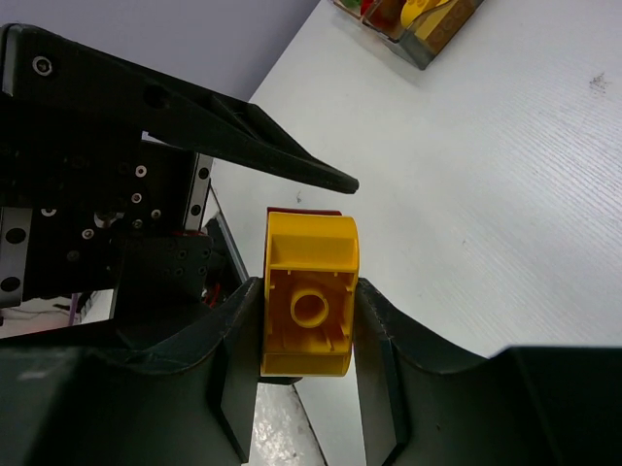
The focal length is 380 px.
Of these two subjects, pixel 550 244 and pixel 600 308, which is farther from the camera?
pixel 550 244

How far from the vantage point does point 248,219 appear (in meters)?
0.62

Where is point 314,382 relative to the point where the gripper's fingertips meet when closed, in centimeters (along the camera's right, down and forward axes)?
(0.8, 15.5, 29.6)

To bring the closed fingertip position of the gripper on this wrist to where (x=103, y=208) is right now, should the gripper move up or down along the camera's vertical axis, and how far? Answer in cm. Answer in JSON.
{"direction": "up", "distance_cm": 3.1}

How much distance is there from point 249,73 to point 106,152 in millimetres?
631

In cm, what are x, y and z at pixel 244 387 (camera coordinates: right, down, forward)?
(-1.7, 4.3, 10.4)

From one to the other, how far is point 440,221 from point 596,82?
7.01 inches

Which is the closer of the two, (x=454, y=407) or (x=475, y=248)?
(x=454, y=407)

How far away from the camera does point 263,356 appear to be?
0.13 meters

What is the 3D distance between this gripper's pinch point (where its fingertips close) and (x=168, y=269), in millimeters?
83

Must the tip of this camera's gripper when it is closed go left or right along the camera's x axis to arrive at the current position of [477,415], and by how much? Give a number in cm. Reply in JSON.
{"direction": "right", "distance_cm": 1.9}

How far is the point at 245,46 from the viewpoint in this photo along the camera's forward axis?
2.251 feet

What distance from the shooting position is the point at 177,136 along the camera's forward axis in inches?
5.45

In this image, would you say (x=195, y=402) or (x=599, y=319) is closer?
(x=195, y=402)

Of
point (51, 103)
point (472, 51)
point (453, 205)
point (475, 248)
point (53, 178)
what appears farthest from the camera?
point (472, 51)

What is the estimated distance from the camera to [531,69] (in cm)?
37.2

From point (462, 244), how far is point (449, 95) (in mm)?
175

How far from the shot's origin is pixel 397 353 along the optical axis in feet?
0.24

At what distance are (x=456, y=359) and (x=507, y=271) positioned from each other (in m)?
0.31

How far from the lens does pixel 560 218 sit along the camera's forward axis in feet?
1.05

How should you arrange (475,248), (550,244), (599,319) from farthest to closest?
(475,248)
(550,244)
(599,319)

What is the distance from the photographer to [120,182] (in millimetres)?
161

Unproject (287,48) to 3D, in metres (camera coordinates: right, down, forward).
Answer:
(-0.037, -0.334, 0.694)

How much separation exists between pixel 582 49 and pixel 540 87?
0.04 meters

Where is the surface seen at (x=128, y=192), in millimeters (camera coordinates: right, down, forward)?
(-78, -17, 166)

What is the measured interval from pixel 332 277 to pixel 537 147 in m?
0.31

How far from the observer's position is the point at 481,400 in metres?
0.04
